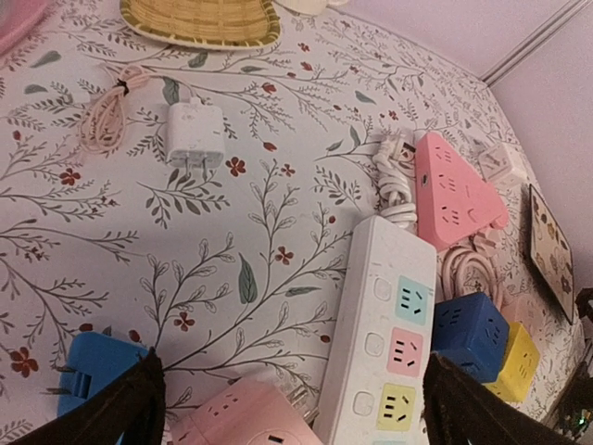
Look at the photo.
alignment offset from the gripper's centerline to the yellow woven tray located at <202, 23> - 0.099 m to the left, 0.153 m up.
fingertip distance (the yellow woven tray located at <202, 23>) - 0.338 m.
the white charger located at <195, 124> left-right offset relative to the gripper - 0.071 m to the left.
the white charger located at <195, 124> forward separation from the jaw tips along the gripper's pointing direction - 0.155 m.
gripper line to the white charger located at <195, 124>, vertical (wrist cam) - 0.057 m up.
